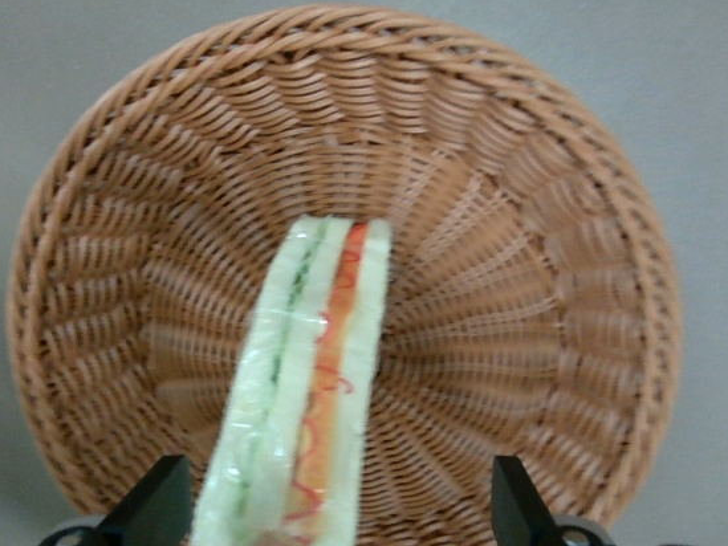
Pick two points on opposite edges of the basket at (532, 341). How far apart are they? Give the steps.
Real size ≈ 28.6 cm
Opposite edges: (42, 176), (665, 429)
Size in pixels = √((665 − 42)² + (429 − 176)²) = 672 px
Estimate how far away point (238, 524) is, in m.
0.157
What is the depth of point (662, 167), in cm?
25.3
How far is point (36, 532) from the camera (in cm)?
32.5
